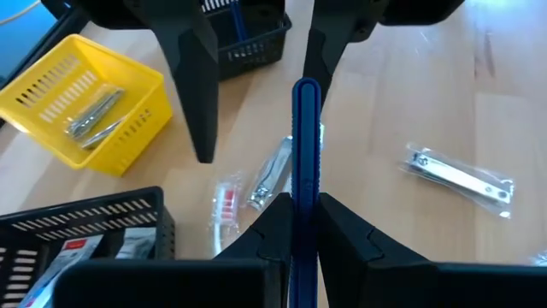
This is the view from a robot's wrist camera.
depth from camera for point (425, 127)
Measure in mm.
I'd estimate 267 mm.
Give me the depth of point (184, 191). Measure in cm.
Point (184, 191) sits about 26.9 cm away.
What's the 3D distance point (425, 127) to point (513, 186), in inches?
About 3.4 in.
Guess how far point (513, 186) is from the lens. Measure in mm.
I'd estimate 232 mm.
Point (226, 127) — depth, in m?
I'd estimate 0.296 m.
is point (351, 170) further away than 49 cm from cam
no
